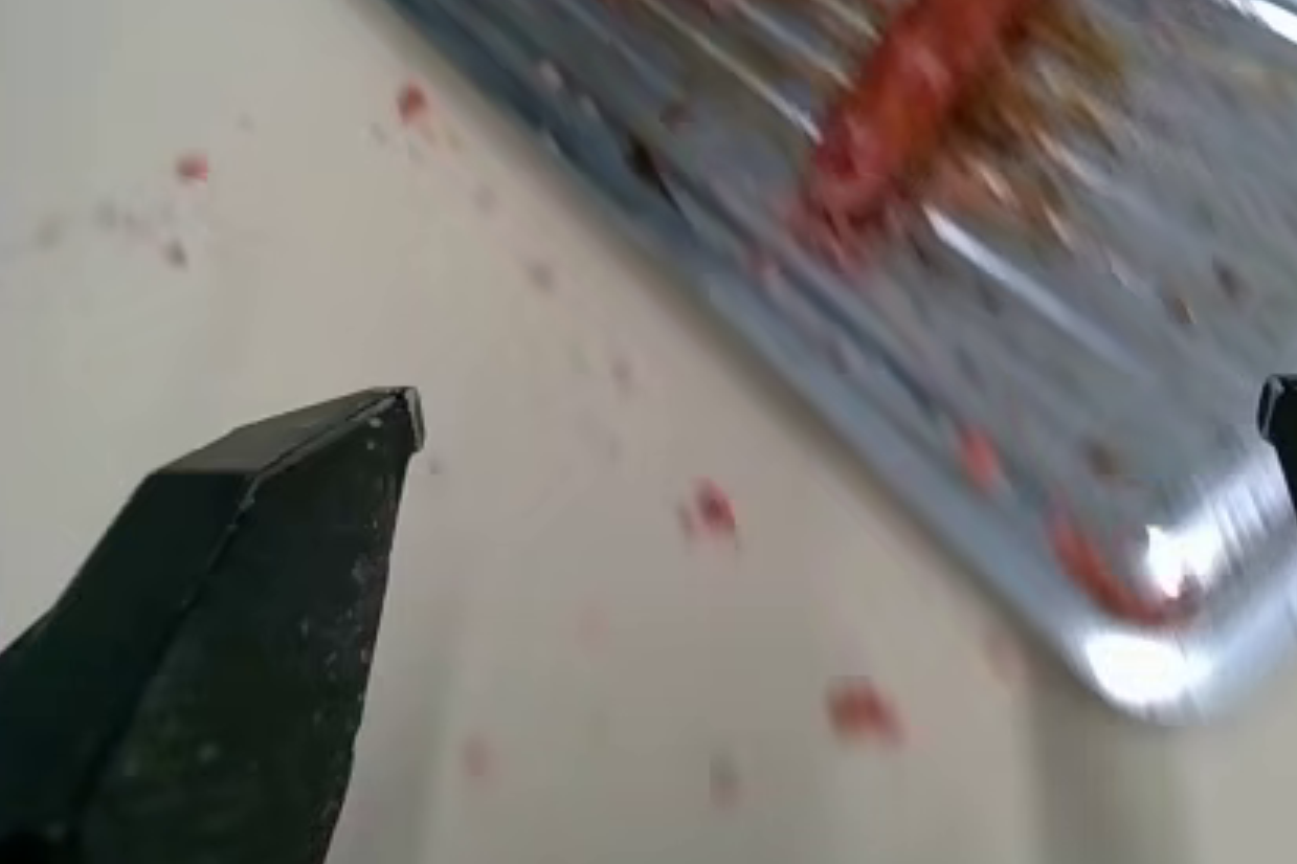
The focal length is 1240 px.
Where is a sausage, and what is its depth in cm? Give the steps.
Position in the image: (940, 48)
Endpoints: (900, 16), (985, 75)
Apparent size = √((985 − 900)² + (75 − 16)²) = 103 px
Actual size ≈ 1.8 cm
Distance = focal length × actual size ÷ apparent size = 1240 × 1.8 ÷ 103 = 21.7 cm
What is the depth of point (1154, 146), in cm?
21.7
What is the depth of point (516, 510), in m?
0.181
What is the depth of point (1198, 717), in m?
0.159
